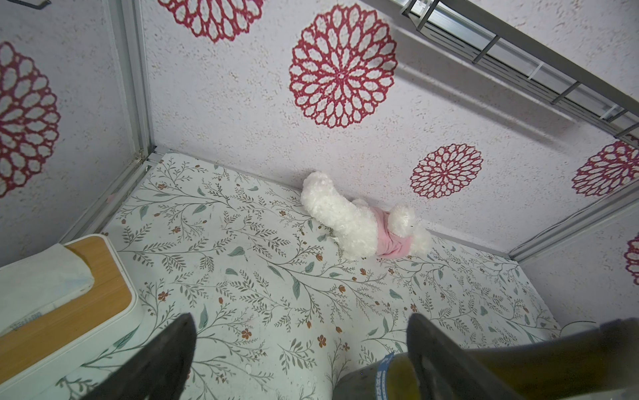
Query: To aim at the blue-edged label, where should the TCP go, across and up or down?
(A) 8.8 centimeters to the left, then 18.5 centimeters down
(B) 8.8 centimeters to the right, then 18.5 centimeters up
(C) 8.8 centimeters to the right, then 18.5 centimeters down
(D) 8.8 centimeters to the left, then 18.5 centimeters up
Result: C
